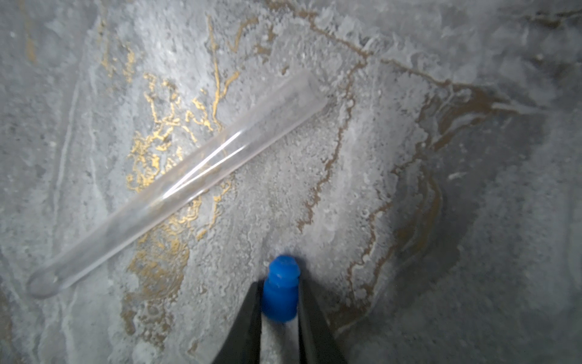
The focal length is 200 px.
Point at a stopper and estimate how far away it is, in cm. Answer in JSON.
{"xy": [280, 292], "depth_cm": 8.3}
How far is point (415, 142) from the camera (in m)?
0.082
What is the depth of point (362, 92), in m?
0.080
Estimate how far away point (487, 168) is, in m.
0.083
